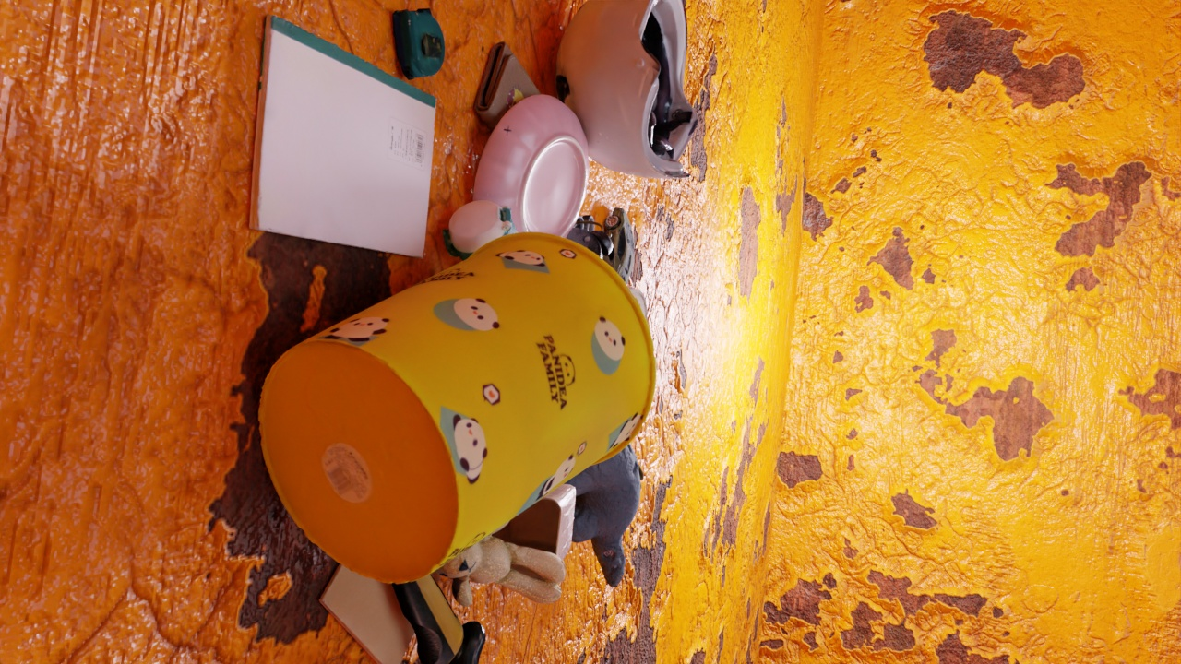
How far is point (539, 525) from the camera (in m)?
0.90
